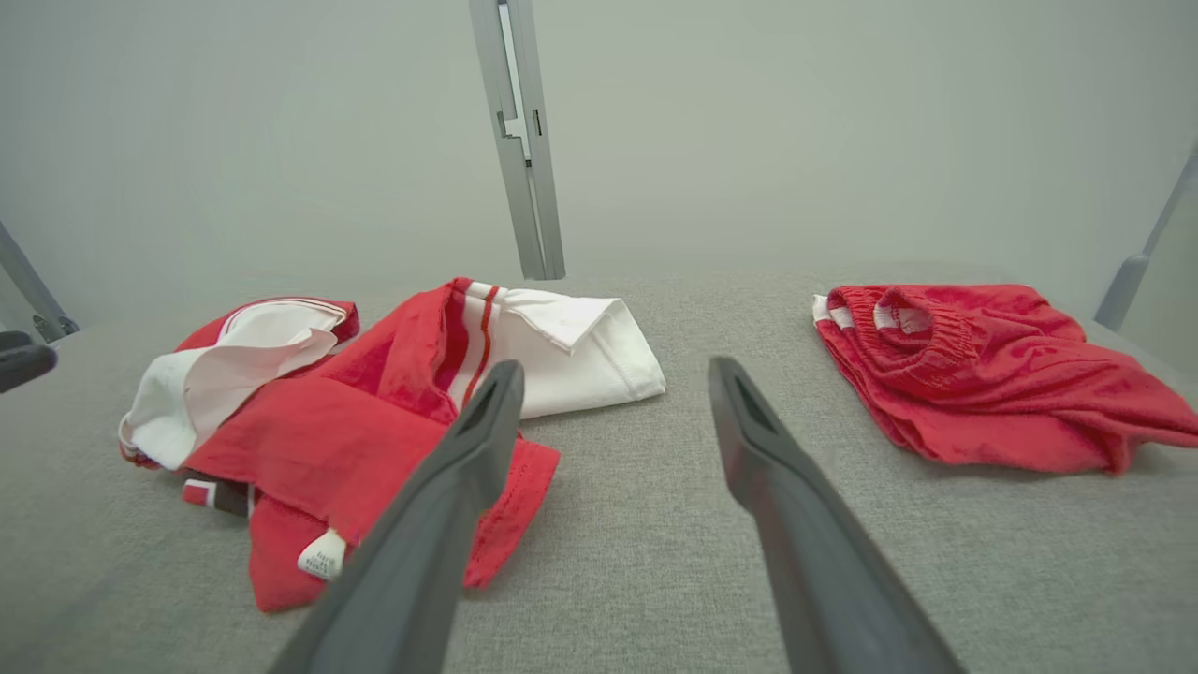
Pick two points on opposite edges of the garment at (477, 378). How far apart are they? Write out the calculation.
Physical size ~ 20.5 cm
Opposite edges: (249, 516), (610, 299)
Size in pixels = sqrt((610 - 249)**2 + (516 - 299)**2) = 421 px
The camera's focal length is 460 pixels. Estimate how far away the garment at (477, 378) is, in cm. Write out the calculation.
Distance = focal length * physical size / size in pixels = 460 * 20.5 / 421 = 22.4 cm
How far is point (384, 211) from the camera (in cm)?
74.7
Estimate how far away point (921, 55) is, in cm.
60.1
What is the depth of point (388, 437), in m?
0.199
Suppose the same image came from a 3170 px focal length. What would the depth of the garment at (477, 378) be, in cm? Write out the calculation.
Distance = focal length * physical size / size in pixels = 3170 * 20.5 / 421 = 154.4 cm
